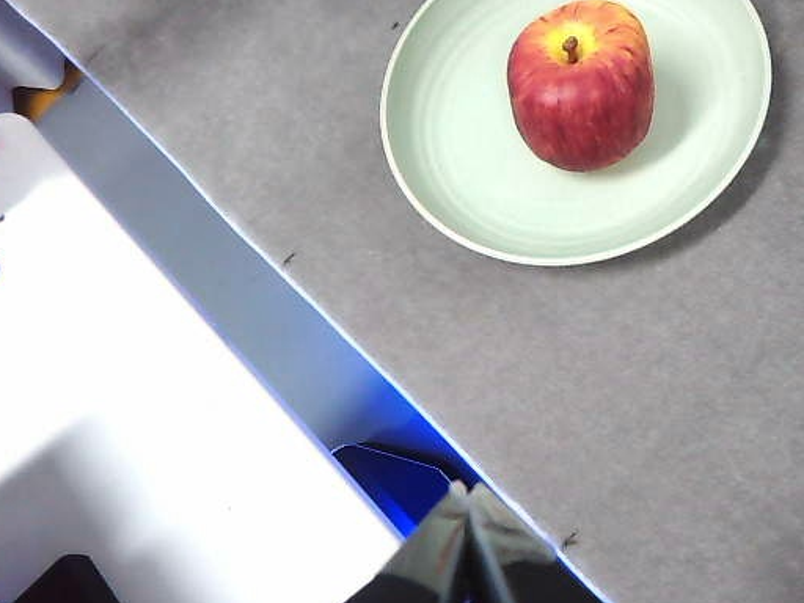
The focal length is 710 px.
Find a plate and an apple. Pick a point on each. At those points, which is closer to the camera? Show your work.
Plate: pixel (462, 162), depth ≈ 39.5 cm
Apple: pixel (580, 60), depth ≈ 31.5 cm
Depths: 31.5 < 39.5
Answer: apple
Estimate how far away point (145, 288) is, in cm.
41.4
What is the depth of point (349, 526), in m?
0.353
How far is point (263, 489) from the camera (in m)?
0.371
